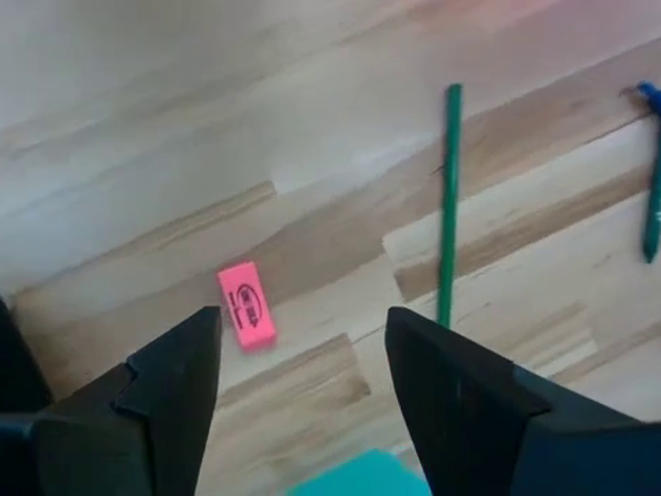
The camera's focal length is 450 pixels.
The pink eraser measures 21 mm across.
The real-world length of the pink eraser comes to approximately 49 mm.
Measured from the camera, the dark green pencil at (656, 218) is 288 mm away.
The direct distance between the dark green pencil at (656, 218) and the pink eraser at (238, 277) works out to 275 mm.
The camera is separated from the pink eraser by 249 mm.
